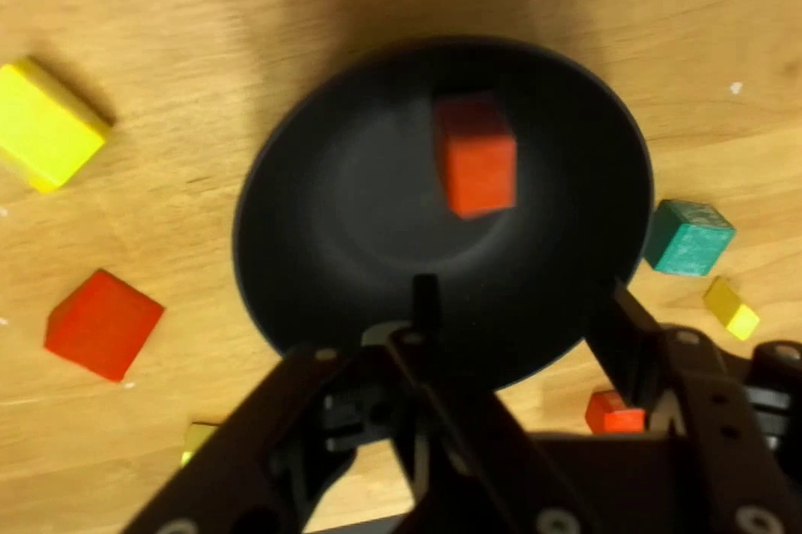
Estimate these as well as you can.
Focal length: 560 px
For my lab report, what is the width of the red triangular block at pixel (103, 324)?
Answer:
1.8 in
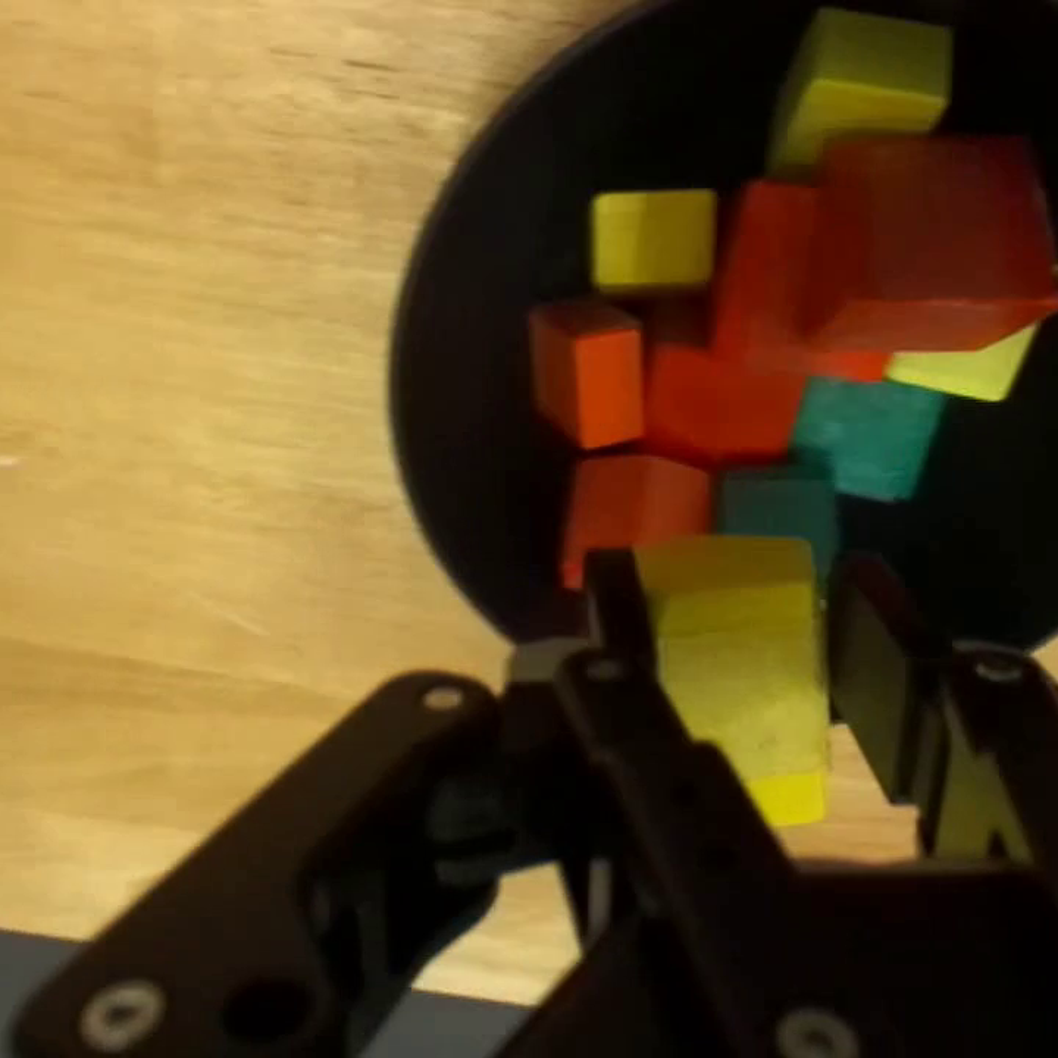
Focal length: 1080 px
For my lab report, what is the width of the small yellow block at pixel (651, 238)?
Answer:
1.1 in
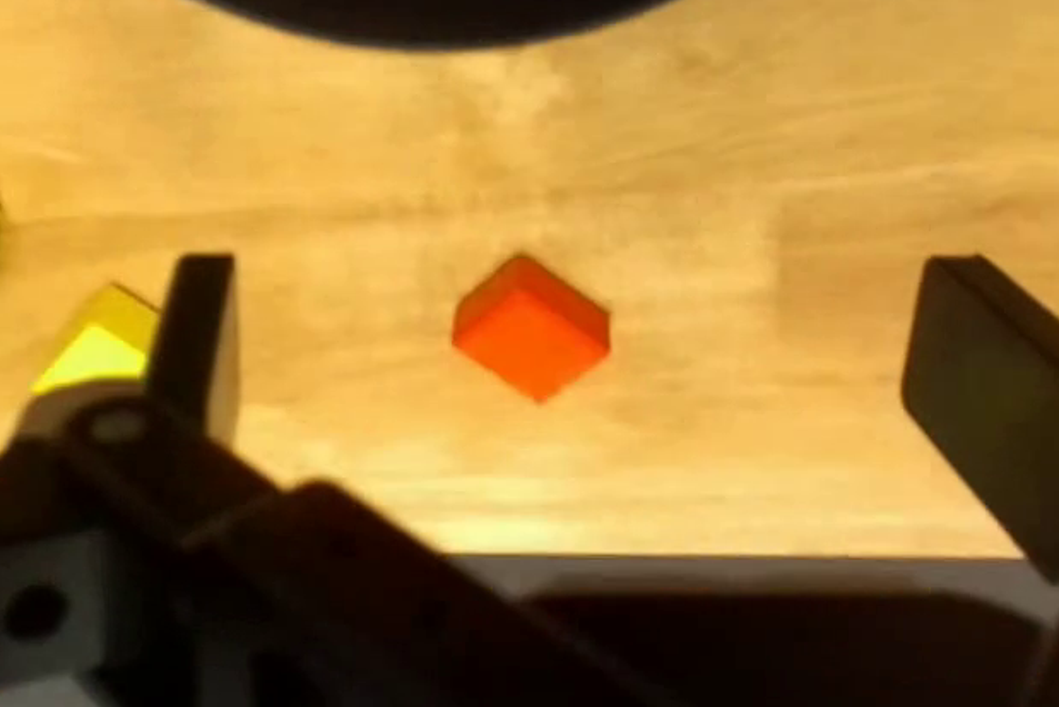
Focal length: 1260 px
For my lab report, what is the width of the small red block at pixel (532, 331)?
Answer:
1.5 in
